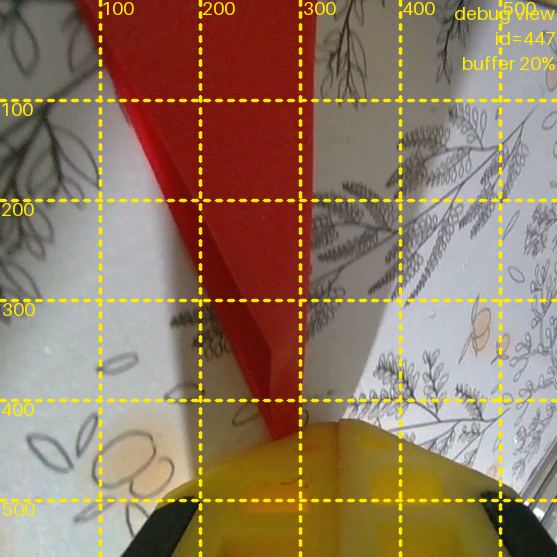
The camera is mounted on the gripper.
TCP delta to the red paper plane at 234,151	left: 1.5 cm, up: 6.0 cm and back: 0.5 cm
